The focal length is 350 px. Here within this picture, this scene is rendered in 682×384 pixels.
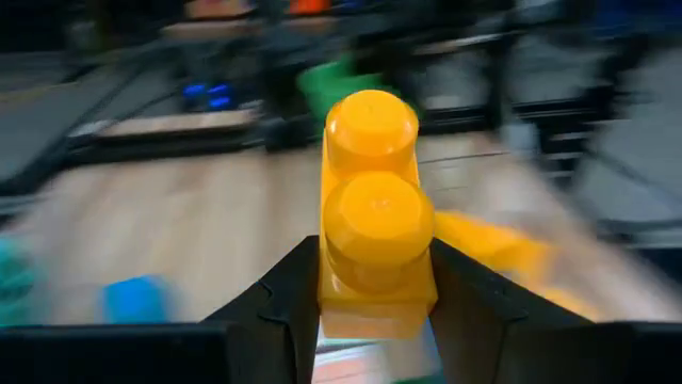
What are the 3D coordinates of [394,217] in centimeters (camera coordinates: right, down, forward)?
(1.1, 0.5, 7.5)

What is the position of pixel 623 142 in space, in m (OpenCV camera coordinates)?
(1.932, -0.364, 2.349)

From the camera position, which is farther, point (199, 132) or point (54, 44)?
point (54, 44)

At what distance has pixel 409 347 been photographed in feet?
0.965

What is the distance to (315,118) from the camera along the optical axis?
1.876 ft

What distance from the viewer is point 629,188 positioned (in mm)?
1909

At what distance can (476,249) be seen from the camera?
10.80 inches

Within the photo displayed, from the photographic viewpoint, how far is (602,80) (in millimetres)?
629

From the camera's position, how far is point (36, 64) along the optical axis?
158.68 inches

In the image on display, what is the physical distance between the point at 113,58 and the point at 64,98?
0.985 m

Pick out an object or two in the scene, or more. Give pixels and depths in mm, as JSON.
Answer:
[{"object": "orange brick", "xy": [372, 218], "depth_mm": 75}]

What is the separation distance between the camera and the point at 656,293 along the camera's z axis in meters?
0.332

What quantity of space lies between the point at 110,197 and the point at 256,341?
0.543 meters

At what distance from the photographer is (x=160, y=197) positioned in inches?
18.98

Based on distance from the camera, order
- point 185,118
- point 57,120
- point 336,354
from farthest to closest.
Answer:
1. point 57,120
2. point 185,118
3. point 336,354

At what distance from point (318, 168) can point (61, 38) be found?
196.09 inches

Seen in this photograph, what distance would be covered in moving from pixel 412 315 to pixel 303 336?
0.032m

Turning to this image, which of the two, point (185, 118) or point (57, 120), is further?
point (57, 120)
